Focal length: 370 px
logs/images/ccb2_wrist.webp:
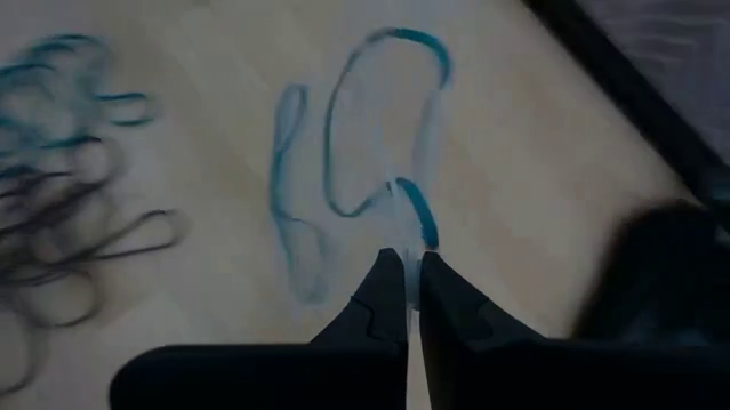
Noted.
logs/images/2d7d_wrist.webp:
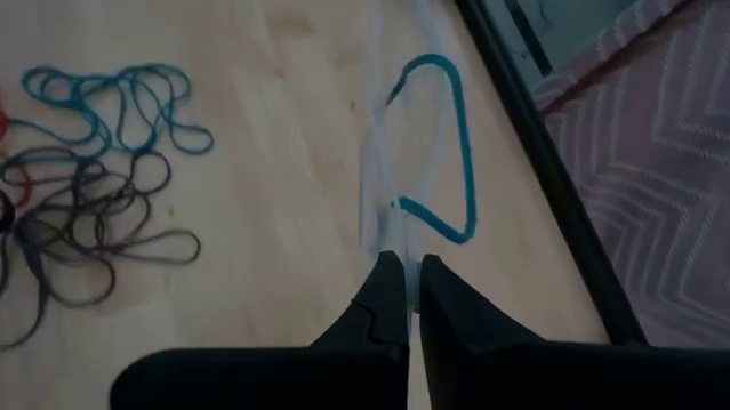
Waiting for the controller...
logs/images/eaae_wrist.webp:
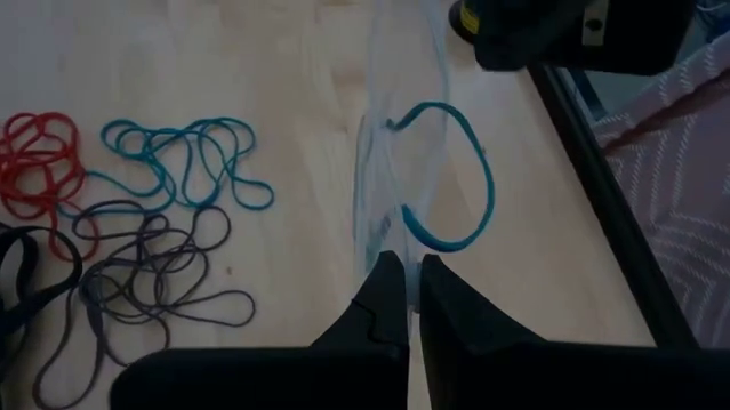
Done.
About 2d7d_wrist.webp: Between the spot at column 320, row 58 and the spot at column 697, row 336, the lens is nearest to the spot at column 320, row 58.
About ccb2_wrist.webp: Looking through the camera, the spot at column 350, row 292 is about 23.5 centimeters away.
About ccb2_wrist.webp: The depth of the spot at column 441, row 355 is 6.9 centimeters.
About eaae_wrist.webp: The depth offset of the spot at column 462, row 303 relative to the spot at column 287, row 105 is -25.0 centimeters.
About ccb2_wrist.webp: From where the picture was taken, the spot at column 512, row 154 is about 27.0 centimeters away.
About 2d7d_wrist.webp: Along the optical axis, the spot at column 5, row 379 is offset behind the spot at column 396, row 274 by 13.4 centimeters.
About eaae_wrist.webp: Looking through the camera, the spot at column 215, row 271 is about 26.2 centimeters away.
